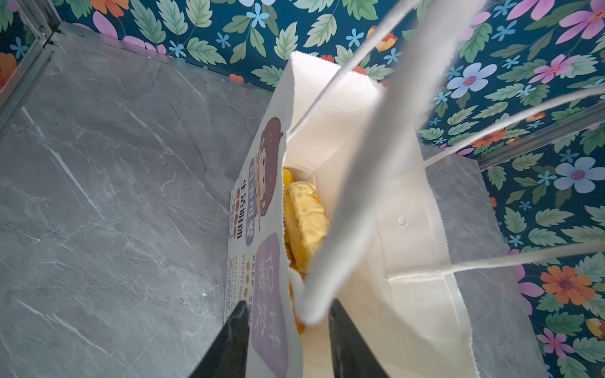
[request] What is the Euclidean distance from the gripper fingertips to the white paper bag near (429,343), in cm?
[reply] 12.1 centimetres
